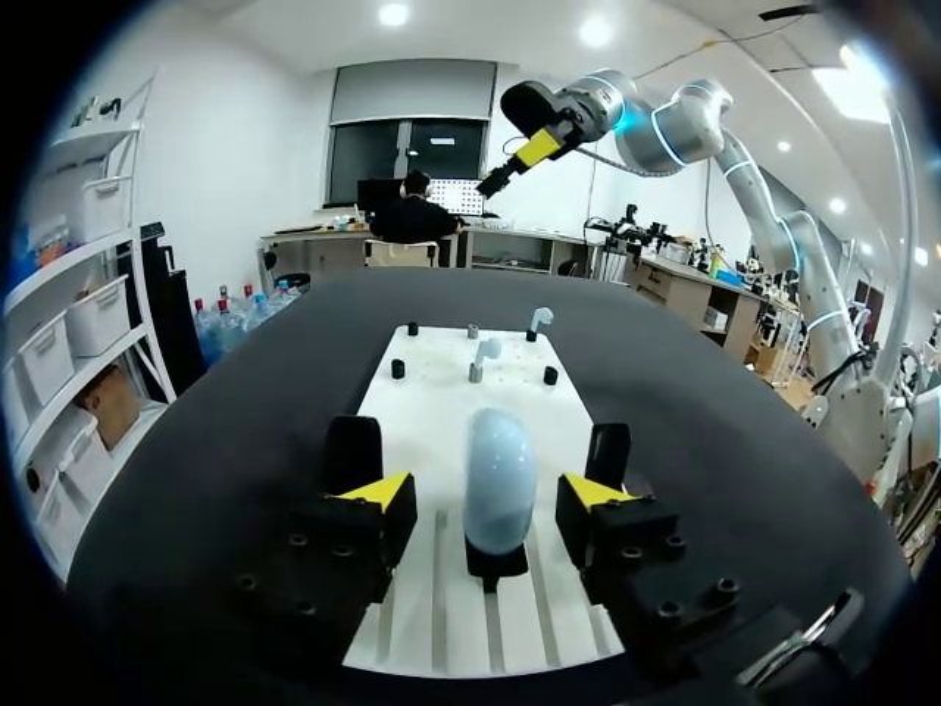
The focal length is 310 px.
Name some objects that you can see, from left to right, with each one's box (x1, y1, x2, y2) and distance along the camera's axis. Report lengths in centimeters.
- plastic water bottle: [218, 299, 246, 354]; 120.1 cm
- plastic water bottle: [237, 282, 254, 319]; 131.7 cm
- plastic water bottle: [244, 293, 271, 334]; 124.9 cm
- plastic water bottle: [269, 279, 294, 315]; 141.6 cm
- white board: [344, 327, 622, 678]; 8.3 cm
- computer monitor: [357, 179, 401, 213]; 219.0 cm
- computer monitor: [429, 179, 484, 216]; 236.9 cm
- light blue oval object: [463, 409, 538, 556]; 8.9 cm

